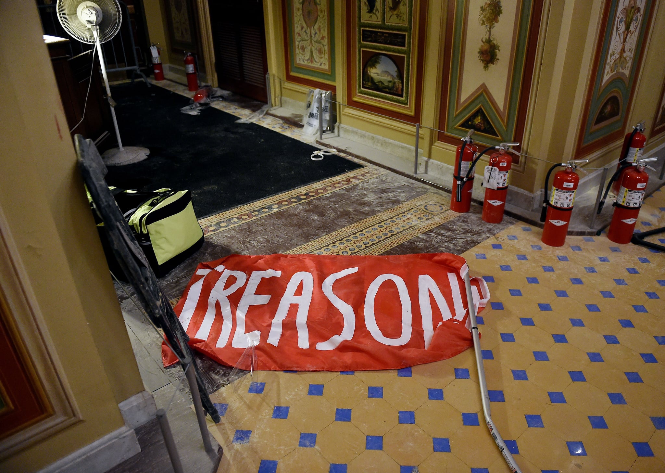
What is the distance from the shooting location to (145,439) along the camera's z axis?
8.74ft

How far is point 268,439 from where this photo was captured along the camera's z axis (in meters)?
2.82

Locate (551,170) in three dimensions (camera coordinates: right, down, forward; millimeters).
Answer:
(2014, -610, 4711)

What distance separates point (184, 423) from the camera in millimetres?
2824

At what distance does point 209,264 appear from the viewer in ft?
14.0

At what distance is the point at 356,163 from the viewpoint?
6.56 m

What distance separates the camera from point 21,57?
1.88 meters

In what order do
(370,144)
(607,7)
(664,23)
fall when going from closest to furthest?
(607,7) → (664,23) → (370,144)

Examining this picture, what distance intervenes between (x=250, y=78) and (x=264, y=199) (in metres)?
4.53

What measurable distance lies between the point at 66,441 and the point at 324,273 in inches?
86.9

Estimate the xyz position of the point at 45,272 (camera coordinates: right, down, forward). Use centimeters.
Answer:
(-118, 15, 212)

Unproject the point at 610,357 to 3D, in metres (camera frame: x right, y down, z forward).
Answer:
(1.80, 0.78, 3.32)

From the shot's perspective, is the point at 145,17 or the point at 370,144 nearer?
the point at 370,144

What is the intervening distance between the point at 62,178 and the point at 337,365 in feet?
6.43

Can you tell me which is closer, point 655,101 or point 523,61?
point 523,61

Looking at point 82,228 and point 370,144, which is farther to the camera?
point 370,144

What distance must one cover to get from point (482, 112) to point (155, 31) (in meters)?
8.82

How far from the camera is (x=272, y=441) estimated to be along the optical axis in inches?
110

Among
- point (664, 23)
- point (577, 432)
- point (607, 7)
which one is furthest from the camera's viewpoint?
point (664, 23)

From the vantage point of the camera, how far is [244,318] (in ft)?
12.0

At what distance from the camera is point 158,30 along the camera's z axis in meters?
11.4

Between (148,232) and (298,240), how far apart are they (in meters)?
1.34

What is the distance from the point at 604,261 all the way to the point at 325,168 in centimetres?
335
